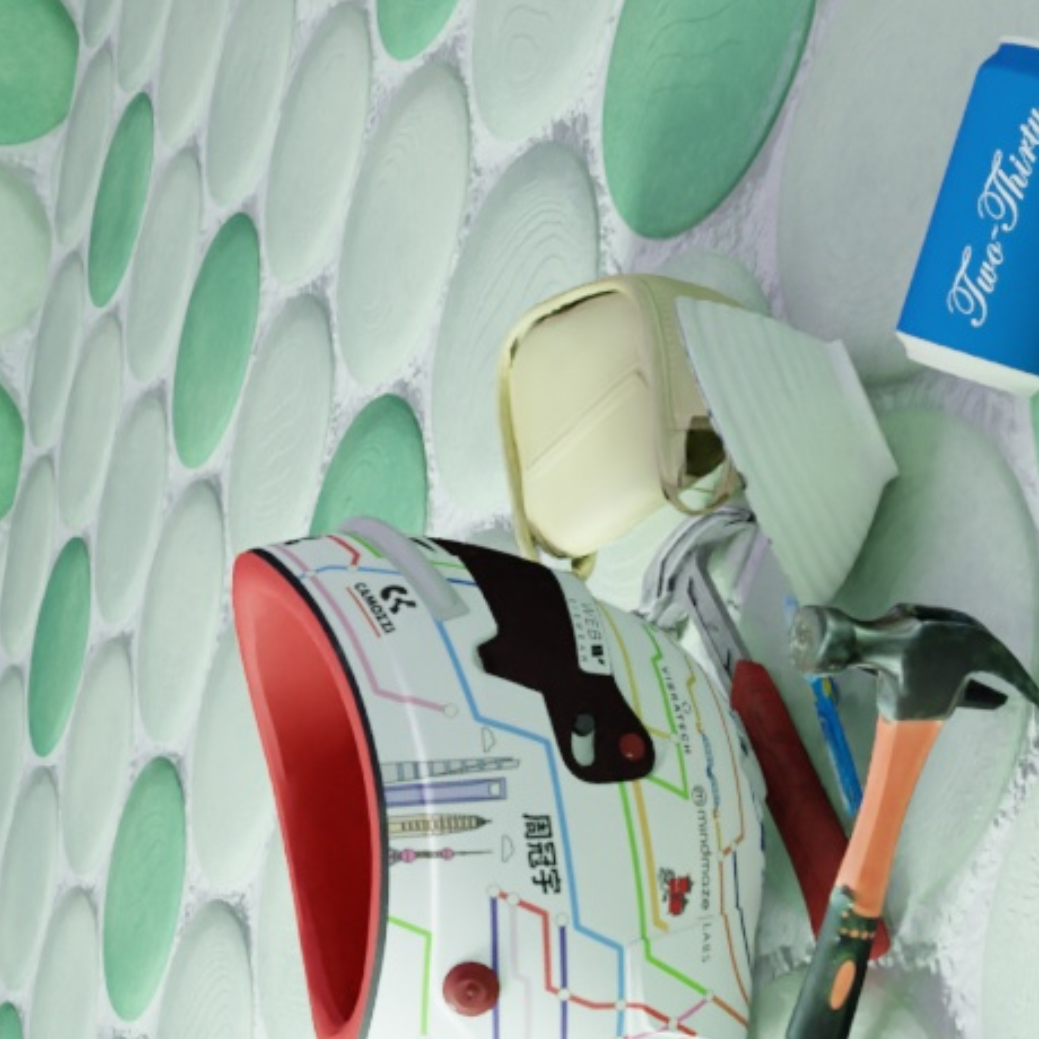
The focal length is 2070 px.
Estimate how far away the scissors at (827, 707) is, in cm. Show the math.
Edges: (788, 597), (859, 806)
Real size across the line of sight: about 11.0 cm
Apparent size = sqrt((859 - 788)^2 + (806 - 597)^2) = 221 px
Distance = focal length * real size / apparent size = 2070 * 11.0 / 221 = 103.0 cm
